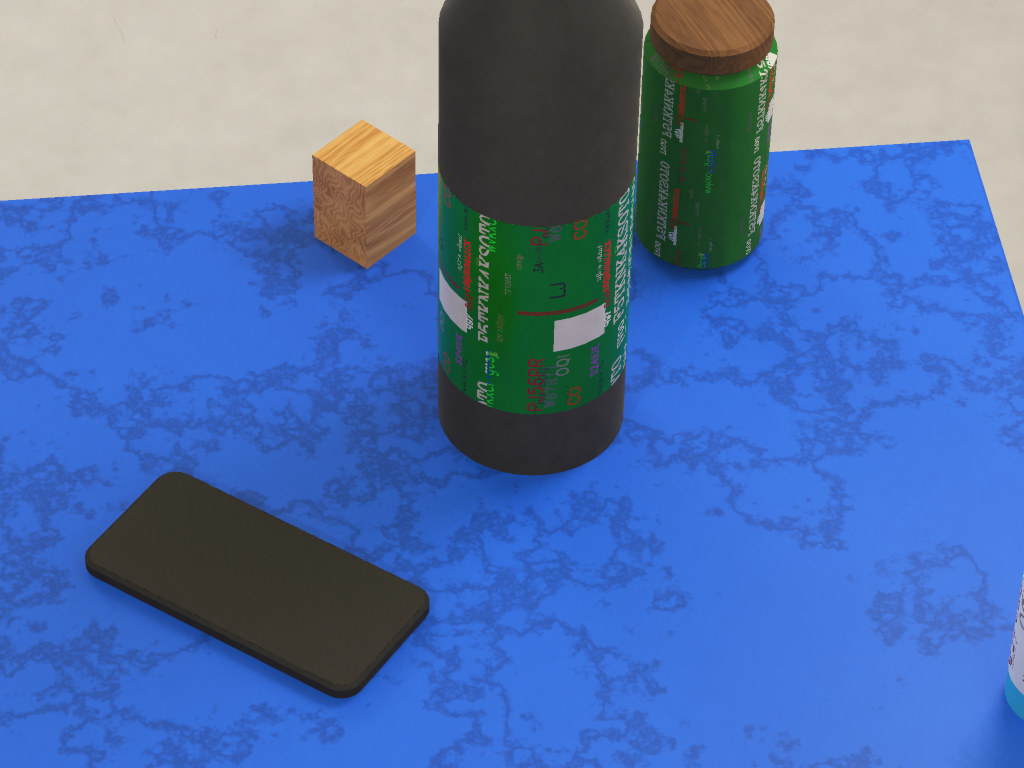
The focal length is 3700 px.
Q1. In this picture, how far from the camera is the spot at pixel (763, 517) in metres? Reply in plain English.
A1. That's 1.70 meters.

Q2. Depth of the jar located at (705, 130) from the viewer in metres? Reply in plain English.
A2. 1.75 meters or so.

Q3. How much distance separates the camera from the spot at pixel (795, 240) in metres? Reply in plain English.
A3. Approximately 1.84 meters.

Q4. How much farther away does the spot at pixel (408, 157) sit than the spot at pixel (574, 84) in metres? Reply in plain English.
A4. Looks like 0.24 meters.

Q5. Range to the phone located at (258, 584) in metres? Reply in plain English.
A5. It's roughly 1.66 meters from the lens.

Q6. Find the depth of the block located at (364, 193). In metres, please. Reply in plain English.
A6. 1.79 meters.

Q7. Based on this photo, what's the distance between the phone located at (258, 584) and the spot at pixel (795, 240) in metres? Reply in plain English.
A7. It comes to 0.35 meters.

